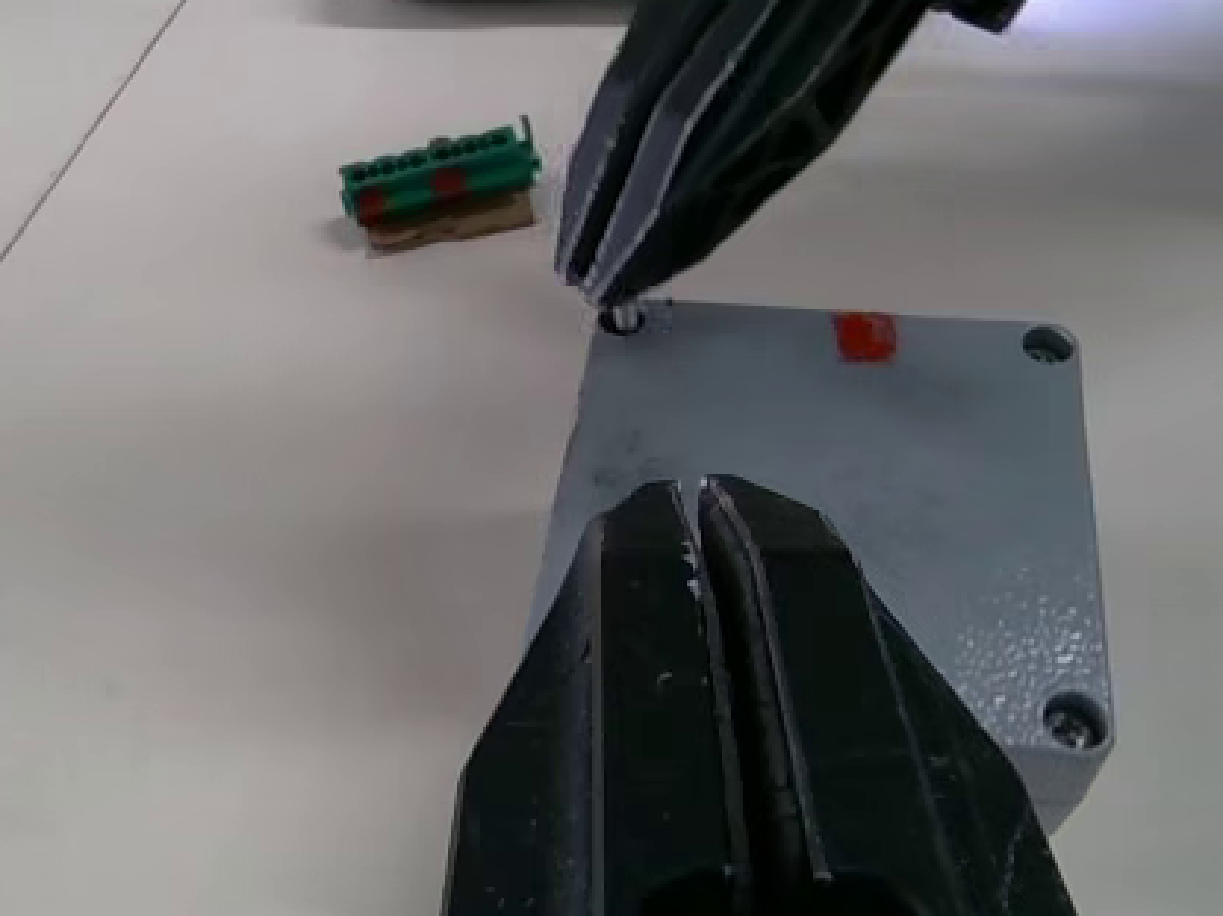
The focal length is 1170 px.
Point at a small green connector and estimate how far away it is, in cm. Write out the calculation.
Position in the image: (490, 163)
Endpoints: (344, 197), (536, 151)
Size in the image = √((536 − 344)² + (197 − 151)²) = 197 px
Physical size ≈ 4.9 cm
Depth = focal length × physical size / size in the image = 1170 × 4.9 / 197 = 29.1 cm
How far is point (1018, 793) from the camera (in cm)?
6.3
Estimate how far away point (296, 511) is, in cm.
24.7
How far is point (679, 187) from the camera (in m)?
0.16
